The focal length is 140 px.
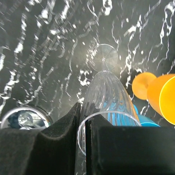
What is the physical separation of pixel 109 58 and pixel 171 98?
17.6cm

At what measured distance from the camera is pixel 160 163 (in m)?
0.03

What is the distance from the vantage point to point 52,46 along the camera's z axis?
376mm

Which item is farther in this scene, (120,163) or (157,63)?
(157,63)

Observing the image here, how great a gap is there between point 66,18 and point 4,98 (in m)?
0.27

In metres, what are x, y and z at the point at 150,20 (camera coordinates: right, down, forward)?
(0.160, -0.172, 0.360)

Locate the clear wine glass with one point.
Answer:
[107, 93]

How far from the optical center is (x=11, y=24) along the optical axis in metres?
0.37

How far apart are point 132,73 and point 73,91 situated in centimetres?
16.8

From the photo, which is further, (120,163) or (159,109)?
(159,109)

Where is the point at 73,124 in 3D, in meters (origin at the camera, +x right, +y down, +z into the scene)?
(-0.009, 0.022, 0.088)

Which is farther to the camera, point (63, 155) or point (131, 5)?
point (131, 5)

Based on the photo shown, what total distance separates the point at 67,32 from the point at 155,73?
254 mm

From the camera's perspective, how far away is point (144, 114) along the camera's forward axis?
39.6 centimetres

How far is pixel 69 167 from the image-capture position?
0.239 ft

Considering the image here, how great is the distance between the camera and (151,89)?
266 millimetres

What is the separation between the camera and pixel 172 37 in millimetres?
364

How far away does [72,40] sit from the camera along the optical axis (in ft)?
1.22
